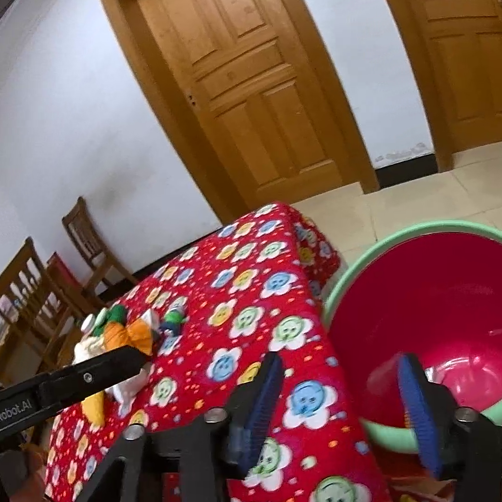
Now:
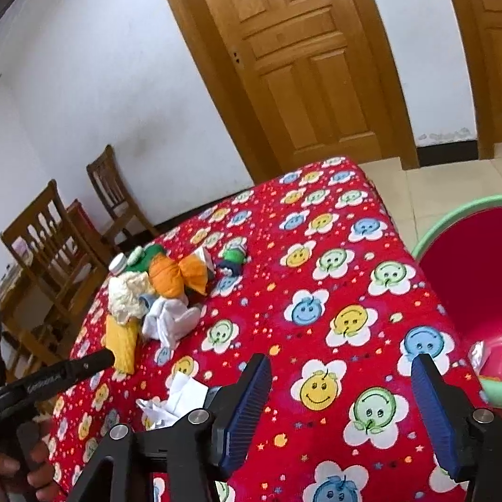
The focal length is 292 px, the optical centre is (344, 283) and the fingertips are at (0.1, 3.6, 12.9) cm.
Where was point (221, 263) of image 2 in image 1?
[164, 325]
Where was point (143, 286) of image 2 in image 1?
[103, 349]
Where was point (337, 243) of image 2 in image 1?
[251, 300]
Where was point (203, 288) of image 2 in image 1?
[149, 349]
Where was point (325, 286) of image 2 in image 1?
[238, 344]
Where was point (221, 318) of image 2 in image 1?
[164, 376]
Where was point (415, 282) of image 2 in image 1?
[310, 336]
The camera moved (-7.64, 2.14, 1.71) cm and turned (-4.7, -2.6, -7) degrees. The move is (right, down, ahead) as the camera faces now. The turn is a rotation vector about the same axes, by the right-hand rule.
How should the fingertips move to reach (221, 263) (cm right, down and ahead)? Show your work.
Match in image 1: (164, 325)
Lens distortion: too large to triangulate
Depth by eye ≈ 29.9 cm
Right of the camera ≈ -13.4 cm
Down from the camera ≈ -2.2 cm
Offset = (right, down, depth) − fingertips = (-13.4, -2.2, 29.9) − (0.1, 3.6, 12.9) = (-13.5, -5.8, 17.0) cm
Would the fingertips close on that exact spot? no
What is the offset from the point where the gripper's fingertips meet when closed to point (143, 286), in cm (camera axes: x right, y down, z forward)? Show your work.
Match in image 1: (103, 349)
Lens distortion: too large to triangulate
Depth by eye ≈ 26.1 cm
Right of the camera ≈ -21.7 cm
Down from the camera ≈ 0.3 cm
Offset = (right, down, depth) − fingertips = (-21.7, 0.3, 26.1) − (0.1, 3.6, 12.9) = (-21.8, -3.3, 13.2) cm
Would the fingertips close on that exact spot? no
